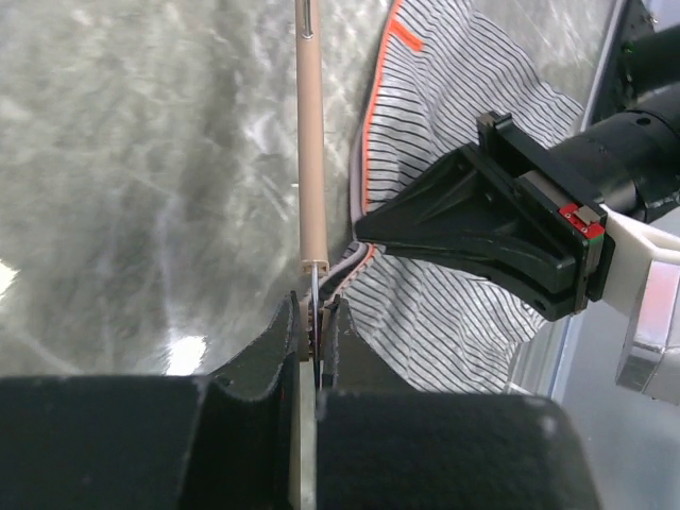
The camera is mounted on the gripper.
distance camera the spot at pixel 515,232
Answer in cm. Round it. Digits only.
21
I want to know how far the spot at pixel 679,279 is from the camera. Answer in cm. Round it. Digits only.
15
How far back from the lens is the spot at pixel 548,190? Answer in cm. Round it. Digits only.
19
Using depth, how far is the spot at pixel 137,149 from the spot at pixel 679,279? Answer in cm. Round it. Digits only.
24
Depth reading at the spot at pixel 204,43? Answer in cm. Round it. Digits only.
22
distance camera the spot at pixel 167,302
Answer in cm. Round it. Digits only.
21
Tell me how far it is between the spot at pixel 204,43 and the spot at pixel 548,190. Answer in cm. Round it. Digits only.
19
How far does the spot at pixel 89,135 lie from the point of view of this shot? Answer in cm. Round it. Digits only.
19
